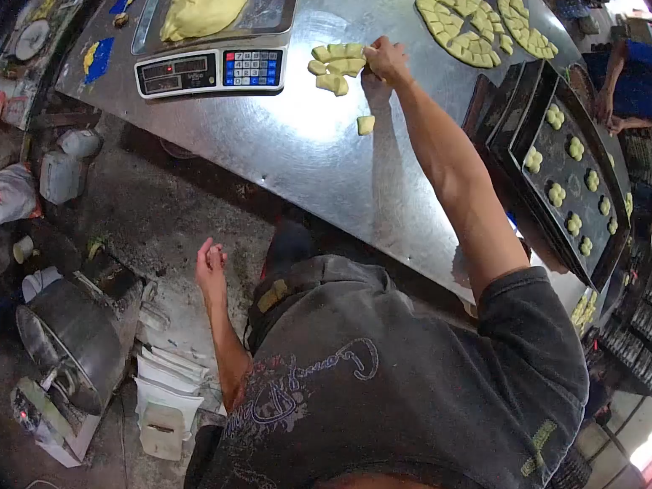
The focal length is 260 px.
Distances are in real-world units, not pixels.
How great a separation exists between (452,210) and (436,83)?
429 millimetres

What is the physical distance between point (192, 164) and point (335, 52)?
3.869ft

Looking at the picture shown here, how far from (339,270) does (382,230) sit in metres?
0.177

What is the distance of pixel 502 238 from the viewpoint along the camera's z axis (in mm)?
222

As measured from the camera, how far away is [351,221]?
1.944 feet

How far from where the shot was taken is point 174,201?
4.436 ft

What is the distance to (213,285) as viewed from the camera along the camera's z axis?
484mm

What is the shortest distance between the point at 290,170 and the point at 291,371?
0.416m

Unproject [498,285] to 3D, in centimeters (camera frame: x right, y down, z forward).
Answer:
(16.1, 3.8, 20.1)

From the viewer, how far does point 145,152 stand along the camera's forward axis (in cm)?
125.9

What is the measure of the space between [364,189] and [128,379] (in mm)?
1686

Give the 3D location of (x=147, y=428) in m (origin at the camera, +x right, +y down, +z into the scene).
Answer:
(-1.029, 1.014, 0.911)

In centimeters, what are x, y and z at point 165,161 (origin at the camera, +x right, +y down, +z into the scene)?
(-97.6, -50.5, 128.9)

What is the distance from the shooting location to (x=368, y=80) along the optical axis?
1.587 ft

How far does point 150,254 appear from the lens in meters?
1.388

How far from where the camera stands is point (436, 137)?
0.310 m

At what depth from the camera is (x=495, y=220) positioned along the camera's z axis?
23.5cm
